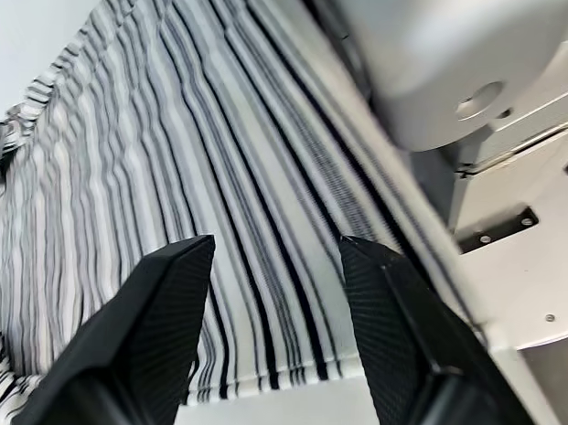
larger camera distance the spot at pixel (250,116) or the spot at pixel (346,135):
the spot at pixel (250,116)
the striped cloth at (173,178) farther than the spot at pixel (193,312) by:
114 millimeters
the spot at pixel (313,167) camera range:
136 millimeters
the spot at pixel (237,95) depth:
175 millimeters
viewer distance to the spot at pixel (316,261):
122 millimeters
